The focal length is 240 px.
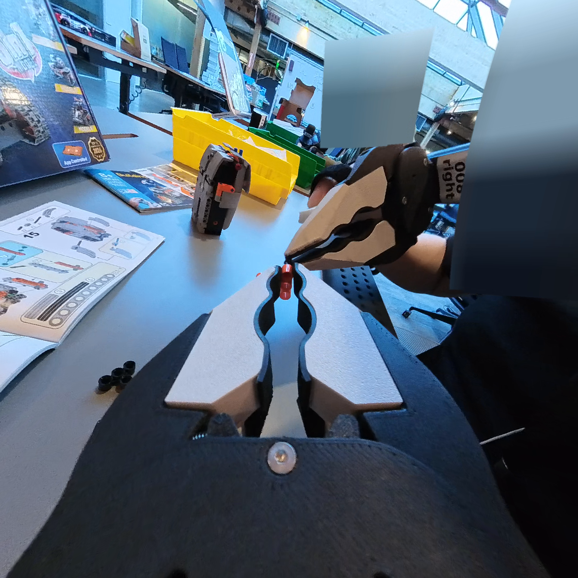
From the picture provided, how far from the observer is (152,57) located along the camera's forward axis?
430.2 cm

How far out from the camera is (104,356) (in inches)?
7.01

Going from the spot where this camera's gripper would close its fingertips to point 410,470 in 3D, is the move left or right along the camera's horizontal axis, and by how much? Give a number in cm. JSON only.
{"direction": "right", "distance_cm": 2.5}

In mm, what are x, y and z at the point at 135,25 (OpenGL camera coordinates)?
(-1394, 2390, -2199)

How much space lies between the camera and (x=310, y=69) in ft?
10.335

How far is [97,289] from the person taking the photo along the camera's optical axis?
0.684ft

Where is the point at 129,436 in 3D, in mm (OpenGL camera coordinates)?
(-38, -35, -58)

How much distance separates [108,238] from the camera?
27.6 centimetres

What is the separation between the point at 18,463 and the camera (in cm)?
12.3

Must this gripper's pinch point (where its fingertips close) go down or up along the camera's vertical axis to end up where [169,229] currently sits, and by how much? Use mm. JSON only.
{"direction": "up", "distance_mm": 70}

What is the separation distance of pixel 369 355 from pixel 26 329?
225mm

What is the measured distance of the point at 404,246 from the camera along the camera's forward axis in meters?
0.212

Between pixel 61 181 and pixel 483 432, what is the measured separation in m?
0.554

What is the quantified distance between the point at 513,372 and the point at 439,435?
219 mm

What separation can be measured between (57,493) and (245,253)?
0.301m

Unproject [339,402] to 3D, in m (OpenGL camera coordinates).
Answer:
(0.014, -0.030, -0.065)

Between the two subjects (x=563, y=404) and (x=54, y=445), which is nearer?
(x=54, y=445)

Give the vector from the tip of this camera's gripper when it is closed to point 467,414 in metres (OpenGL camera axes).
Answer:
(0.162, -0.128, -0.067)

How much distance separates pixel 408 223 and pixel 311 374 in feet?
0.599

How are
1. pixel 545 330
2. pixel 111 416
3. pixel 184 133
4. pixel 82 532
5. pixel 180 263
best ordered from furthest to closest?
1. pixel 184 133
2. pixel 180 263
3. pixel 545 330
4. pixel 111 416
5. pixel 82 532

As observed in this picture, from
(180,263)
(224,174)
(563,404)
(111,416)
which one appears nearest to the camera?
(111,416)

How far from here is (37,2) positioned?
0.901 feet

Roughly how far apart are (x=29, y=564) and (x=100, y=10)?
688.8 cm

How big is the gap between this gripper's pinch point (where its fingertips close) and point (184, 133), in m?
0.555

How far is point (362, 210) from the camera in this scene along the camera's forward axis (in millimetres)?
177

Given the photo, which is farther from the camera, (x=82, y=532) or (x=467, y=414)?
(x=467, y=414)

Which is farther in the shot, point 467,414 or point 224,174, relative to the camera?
point 224,174
